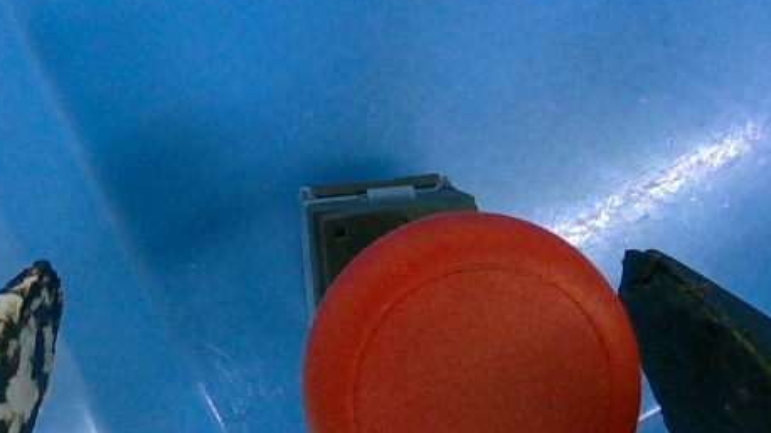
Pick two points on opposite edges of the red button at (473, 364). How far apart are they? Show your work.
True size ~ 3.8 cm
Edge pixels: (305, 364), (638, 364)
Size in the image = 638 - 305 = 333 px
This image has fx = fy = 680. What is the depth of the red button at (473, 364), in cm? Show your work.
Depth = focal length * true size / size in the image = 680 * 3.8 / 333 = 7.8 cm
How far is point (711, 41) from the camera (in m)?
0.154
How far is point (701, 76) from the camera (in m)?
0.154
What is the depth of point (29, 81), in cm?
13.8
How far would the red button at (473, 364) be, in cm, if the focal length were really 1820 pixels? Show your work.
Depth = focal length * true size / size in the image = 1820 * 3.8 / 333 = 20.8 cm
